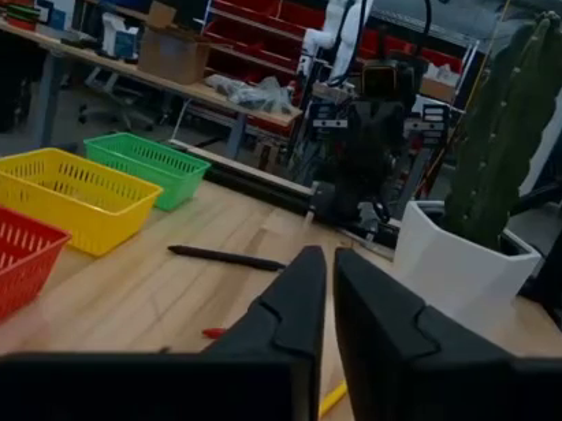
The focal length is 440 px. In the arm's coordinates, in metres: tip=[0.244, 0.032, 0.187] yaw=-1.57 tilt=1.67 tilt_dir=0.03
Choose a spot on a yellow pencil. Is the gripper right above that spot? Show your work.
Yellow pencil: at (332, 398)
Where the gripper would land: below the picture
Gap right in the picture ≈ 0.087 m
Gap up in the picture ≈ 0.211 m
Picture right, in the arm's axes = (cos(yaw), sin(yaw)) = (cos(-1.57), sin(-1.57)) = (0.001, -1.000)
Picture up, in the arm's axes = (-sin(yaw), cos(yaw)) = (1.000, 0.001)
Move = gap right × picture right + gap up × picture up = 0.087 × (0.001, -1.000) + 0.211 × (1.000, 0.001) = (0.211, -0.087) m
Target = tip + move = (0.244, 0.032) + (0.211, -0.087) = (0.455, -0.055) m
Length of the move = √(0.211² + (-0.087)²) = 0.228 m
Lined up (within 0.02 m)? 0.228 ≥ 0.02, so no
